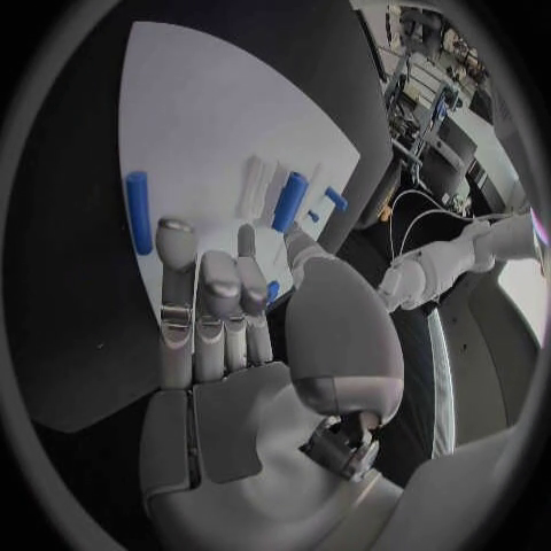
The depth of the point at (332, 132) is 0.170 m.
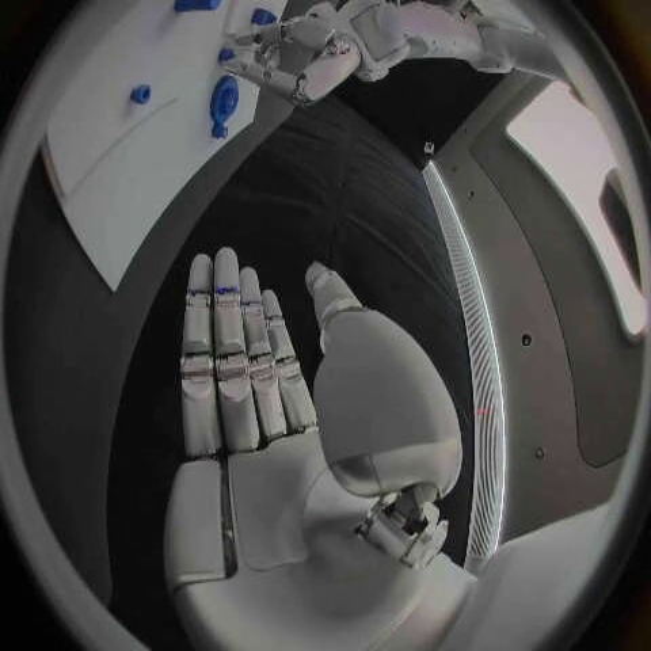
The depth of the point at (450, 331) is 1.254 m.
